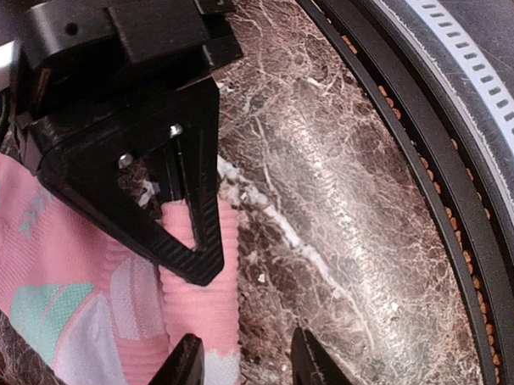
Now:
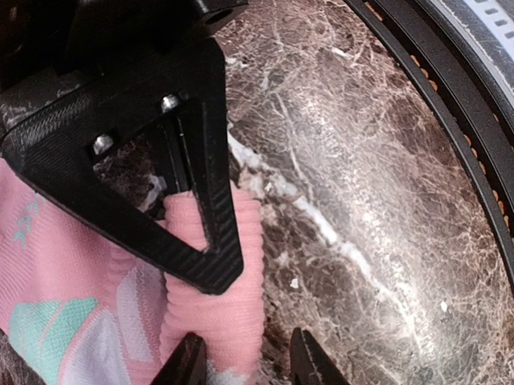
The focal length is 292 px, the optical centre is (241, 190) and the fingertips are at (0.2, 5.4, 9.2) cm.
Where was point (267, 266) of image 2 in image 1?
[240, 263]
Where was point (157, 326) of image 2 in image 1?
[145, 308]
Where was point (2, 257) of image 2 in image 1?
[6, 245]
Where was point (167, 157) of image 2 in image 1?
[164, 170]
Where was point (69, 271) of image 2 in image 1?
[69, 259]
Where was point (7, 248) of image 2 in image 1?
[12, 238]
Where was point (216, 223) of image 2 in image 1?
[204, 227]
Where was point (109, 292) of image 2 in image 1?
[104, 279]
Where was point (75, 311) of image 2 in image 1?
[73, 294]
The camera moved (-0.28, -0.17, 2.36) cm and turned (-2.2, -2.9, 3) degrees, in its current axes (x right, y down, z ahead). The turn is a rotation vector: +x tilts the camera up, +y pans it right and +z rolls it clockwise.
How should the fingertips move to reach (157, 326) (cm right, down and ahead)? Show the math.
In image 1: (145, 308)
Lens distortion: large, but it mostly cancels out here
Corrected for the turn = (145, 308) rotated by (2.2, 2.9, -3) degrees = (168, 298)
Shift in y = 298 - 326 = -28 px
Pixels from centre = 298 - 190 = 108 px
Depth = (focal length * move down - pixels from centre * move ahead) / shift = (292 * (-0.17) - 108 * 2.36) / (-28) = (-49.64 - 254.88) / (-28) = -304.52 / (-28) = 10.9 cm
Right of the camera ≈ -3.5 cm
Down from the camera ≈ 5.6 cm
From the fingertips = (right, down, depth) - fingertips = (-3.5, 5.6, 10.9) - (0.2, 5.4, 9.2) = (-3.7, 0.2, 1.7) cm
If I closed now, would that point be between the fingertips? maybe
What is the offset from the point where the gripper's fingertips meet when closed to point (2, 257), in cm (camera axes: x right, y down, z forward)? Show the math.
In image 1: (6, 245)
Lens distortion: too large to triangulate
Depth ≈ 11.9 cm
Right of the camera ≈ -13.1 cm
Down from the camera ≈ 3.7 cm
From the fingertips = (right, down, depth) - fingertips = (-13.1, 3.7, 11.9) - (0.2, 5.4, 9.2) = (-13.3, -1.7, 2.7) cm
If I closed now, would that point be between the fingertips? no
